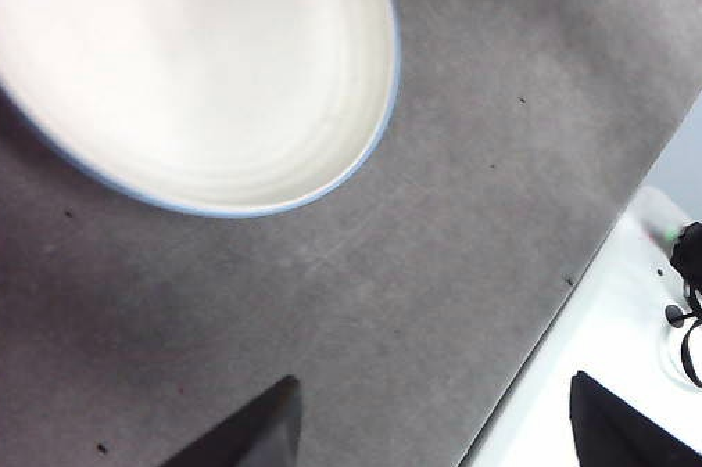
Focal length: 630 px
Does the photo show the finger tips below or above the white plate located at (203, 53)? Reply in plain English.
In the photo, the finger tips are below the white plate located at (203, 53).
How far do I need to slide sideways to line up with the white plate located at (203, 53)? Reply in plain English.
The sideways correction needed to align the end effector with the white plate is 0.115 m left.
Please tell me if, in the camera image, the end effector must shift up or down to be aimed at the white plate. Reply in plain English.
From the wrist cam's viewpoint, getting the tool on the white plate means going up.
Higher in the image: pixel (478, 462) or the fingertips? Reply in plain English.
In the image, the fingertips appear higher than pixel (478, 462).
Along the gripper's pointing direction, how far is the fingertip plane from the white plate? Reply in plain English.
Ignoring sideways offset, the white plate is ahead of the fingertips along the gripper's pointing direction by 0.216 m.
